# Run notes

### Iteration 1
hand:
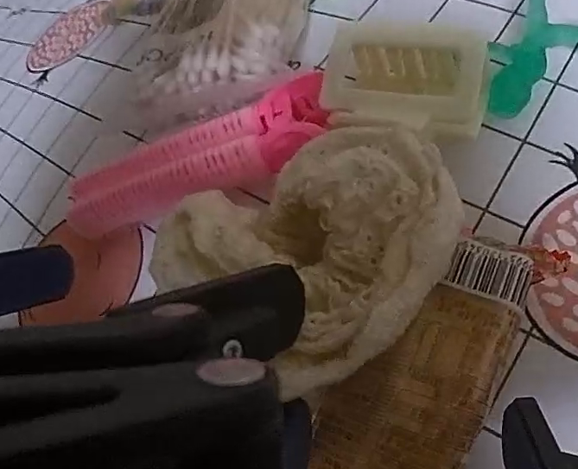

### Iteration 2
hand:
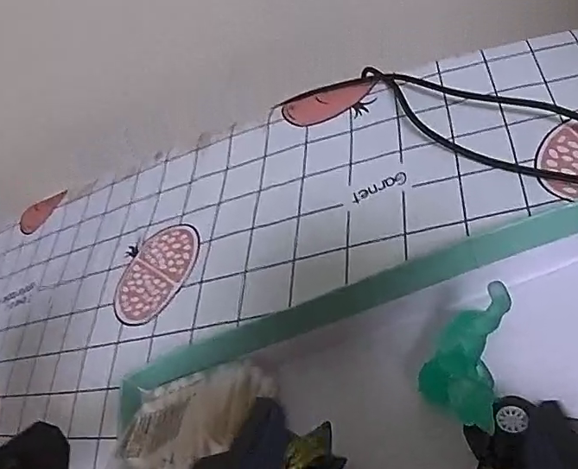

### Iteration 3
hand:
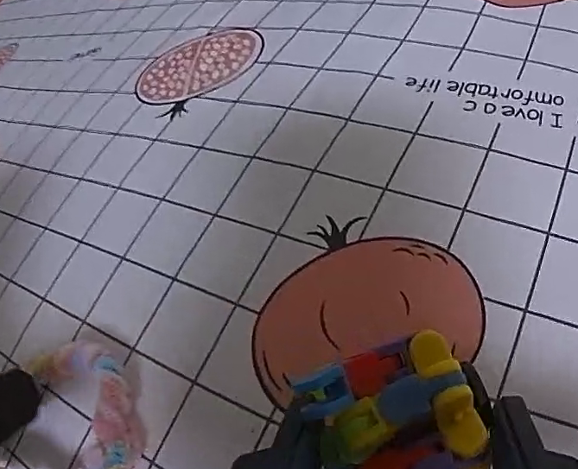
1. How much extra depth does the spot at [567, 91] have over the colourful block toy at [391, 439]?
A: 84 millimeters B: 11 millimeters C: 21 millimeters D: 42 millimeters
A
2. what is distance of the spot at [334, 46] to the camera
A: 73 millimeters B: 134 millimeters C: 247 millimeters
C
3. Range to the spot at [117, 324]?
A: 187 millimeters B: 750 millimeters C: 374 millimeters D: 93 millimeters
A
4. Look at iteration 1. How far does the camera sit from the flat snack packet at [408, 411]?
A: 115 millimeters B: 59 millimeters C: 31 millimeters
A
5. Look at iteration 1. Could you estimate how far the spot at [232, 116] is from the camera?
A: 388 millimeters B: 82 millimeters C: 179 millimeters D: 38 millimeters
C
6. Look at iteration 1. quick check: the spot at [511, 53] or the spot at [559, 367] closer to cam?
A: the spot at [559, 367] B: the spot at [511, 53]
A
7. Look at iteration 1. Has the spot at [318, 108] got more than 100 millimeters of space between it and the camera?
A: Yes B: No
A
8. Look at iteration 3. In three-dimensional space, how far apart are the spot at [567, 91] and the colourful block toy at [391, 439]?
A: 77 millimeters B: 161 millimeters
B
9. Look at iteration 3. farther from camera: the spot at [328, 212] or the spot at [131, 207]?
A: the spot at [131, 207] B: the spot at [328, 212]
A
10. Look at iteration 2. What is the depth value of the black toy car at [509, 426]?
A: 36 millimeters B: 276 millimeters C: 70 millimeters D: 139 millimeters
D
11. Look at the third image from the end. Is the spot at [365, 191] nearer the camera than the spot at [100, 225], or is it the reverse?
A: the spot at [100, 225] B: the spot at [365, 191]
B
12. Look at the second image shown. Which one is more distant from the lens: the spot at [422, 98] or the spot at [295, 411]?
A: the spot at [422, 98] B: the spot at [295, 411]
A
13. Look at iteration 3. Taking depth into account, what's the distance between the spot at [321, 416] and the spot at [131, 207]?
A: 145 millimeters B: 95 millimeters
A
